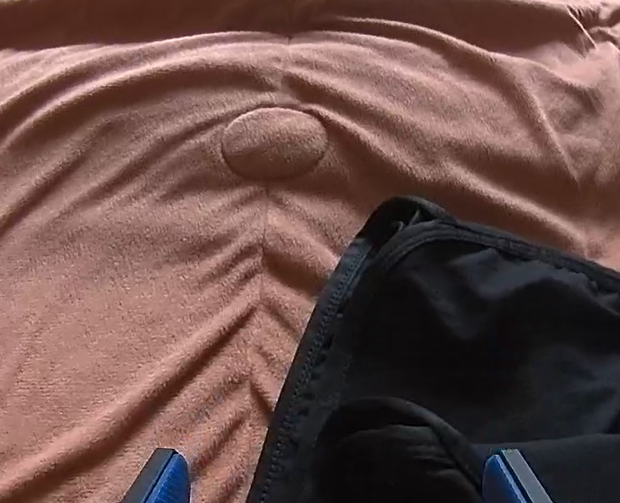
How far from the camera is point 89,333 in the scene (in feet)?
0.70

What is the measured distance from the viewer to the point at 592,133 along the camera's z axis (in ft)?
0.94

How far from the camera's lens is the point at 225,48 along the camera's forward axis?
314 mm

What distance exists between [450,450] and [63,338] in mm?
171

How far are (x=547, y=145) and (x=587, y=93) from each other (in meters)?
0.07

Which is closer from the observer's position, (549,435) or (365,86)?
(549,435)

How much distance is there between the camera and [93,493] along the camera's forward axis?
0.556 feet

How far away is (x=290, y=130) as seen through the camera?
27.7 centimetres

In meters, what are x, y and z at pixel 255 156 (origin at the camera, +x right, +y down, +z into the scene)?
(-0.029, -0.051, 0.271)

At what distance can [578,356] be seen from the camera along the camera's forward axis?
0.20 m

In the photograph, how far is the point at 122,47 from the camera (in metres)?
0.32

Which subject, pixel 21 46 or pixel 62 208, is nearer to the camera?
pixel 62 208

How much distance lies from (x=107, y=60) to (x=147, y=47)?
2.7 cm

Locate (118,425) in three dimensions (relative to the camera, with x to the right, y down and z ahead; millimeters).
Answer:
(-78, 68, 187)

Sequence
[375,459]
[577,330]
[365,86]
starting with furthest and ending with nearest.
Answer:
[365,86]
[577,330]
[375,459]

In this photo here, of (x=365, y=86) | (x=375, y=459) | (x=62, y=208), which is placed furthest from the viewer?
(x=365, y=86)

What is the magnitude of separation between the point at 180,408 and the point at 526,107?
0.26 m

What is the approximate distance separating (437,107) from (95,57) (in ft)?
0.72

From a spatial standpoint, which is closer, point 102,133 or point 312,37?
point 102,133

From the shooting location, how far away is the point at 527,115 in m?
0.29

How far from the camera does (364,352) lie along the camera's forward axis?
0.668 ft

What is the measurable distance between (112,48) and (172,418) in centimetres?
25.2

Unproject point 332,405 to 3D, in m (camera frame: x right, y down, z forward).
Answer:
(0.008, 0.059, 0.190)
